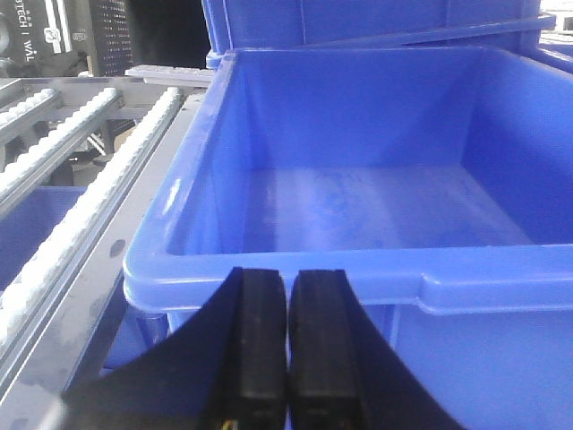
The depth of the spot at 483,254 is 172 mm.
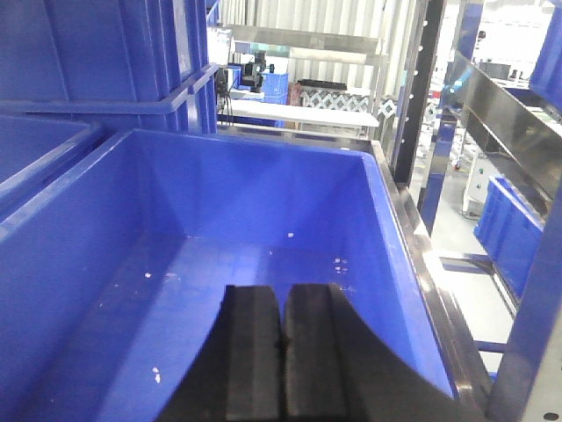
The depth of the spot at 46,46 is 589 mm.
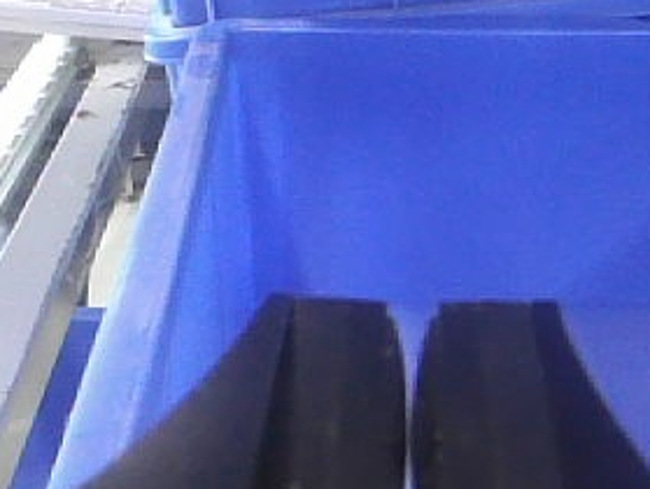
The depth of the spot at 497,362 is 103 mm.
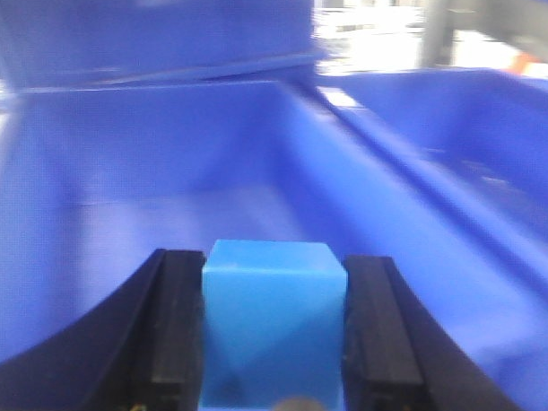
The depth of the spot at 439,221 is 328 mm.
